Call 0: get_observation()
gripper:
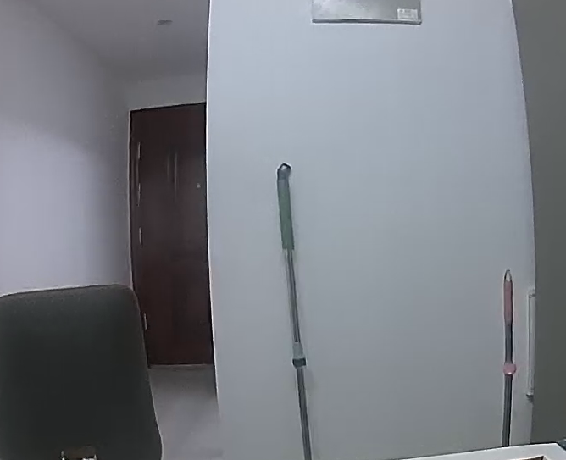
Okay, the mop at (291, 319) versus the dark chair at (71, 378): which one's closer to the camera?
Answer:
When the mop at (291, 319) and the dark chair at (71, 378) are compared by distance to the camera, the closer is the dark chair.
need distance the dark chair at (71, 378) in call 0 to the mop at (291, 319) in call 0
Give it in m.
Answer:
The estimated distance from the mop at (291, 319) in call 0 to the dark chair at (71, 378) in call 0 is 0.66 metres.
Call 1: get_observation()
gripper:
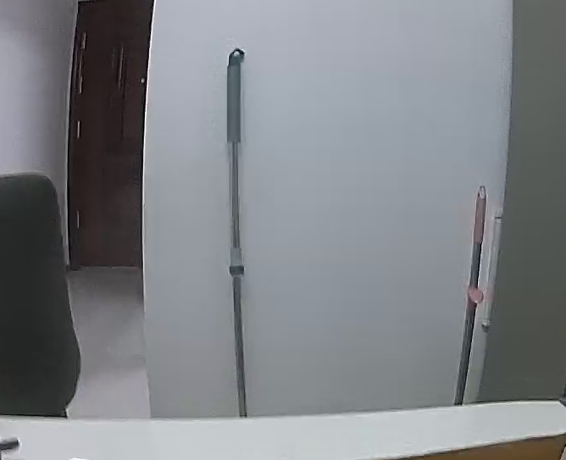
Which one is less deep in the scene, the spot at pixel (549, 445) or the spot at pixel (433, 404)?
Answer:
Of the spot at pixel (433, 404) and the spot at pixel (549, 445), the one nearer the lens is the spot at pixel (549, 445).
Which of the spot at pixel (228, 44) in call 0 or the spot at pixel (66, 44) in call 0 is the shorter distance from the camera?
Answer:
Comparing the spot at pixel (228, 44) in call 0 with the spot at pixel (66, 44) in call 0, the nearer to the camera is the spot at pixel (228, 44) in call 0.
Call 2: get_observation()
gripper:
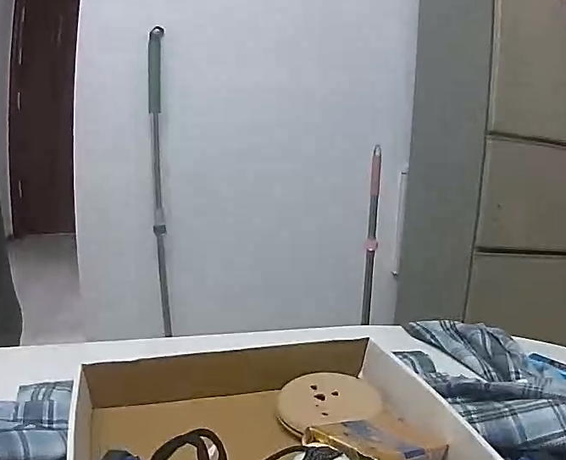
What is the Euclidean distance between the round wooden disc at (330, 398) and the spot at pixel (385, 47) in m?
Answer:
The vector from the round wooden disc at (330, 398) to the spot at pixel (385, 47) has a length of 1.26 metres.
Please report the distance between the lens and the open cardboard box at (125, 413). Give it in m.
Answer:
The camera sees the open cardboard box at (125, 413) at a depth of 0.36 metres.
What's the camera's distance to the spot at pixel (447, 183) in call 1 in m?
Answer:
The depth of the spot at pixel (447, 183) in call 1 is 1.33 metres.
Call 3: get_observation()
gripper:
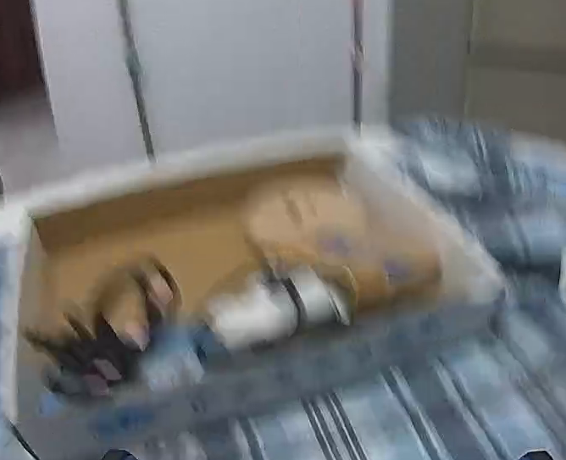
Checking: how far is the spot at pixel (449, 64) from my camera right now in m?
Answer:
By my estimate, the spot at pixel (449, 64) is 1.06 metres from the camera.
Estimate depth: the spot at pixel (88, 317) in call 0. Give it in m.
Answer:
The range from the camera to the spot at pixel (88, 317) in call 0 is 1.03 metres.
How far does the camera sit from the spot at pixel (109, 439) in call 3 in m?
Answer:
The spot at pixel (109, 439) in call 3 lies at roughly 0.20 metres from the camera.
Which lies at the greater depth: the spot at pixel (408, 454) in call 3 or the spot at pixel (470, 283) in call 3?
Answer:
Comparing the spot at pixel (408, 454) in call 3 with the spot at pixel (470, 283) in call 3, the object at greater depth is the spot at pixel (470, 283) in call 3.
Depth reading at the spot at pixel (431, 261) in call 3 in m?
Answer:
The photo places the spot at pixel (431, 261) in call 3 at a depth of 0.29 metres.
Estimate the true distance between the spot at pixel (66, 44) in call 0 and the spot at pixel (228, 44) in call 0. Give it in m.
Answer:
The spot at pixel (66, 44) in call 0 and the spot at pixel (228, 44) in call 0 sit about 2.14 metres from each other.
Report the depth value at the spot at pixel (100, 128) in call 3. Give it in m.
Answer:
Along the camera's viewing axis, the spot at pixel (100, 128) in call 3 is 1.38 metres out.
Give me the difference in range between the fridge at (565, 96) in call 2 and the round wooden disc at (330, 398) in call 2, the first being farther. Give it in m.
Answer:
The depth of the fridge at (565, 96) in call 2 minus the depth of the round wooden disc at (330, 398) in call 2 comes out to 0.62 metres.
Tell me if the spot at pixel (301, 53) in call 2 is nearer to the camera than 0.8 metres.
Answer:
nope
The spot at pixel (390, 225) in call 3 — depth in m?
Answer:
The spot at pixel (390, 225) in call 3 has a depth from the camera of 0.35 metres.
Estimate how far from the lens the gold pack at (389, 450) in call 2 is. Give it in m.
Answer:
The gold pack at (389, 450) in call 2 appears at a camera distance of 0.27 metres.
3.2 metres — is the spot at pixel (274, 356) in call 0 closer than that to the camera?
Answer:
yep
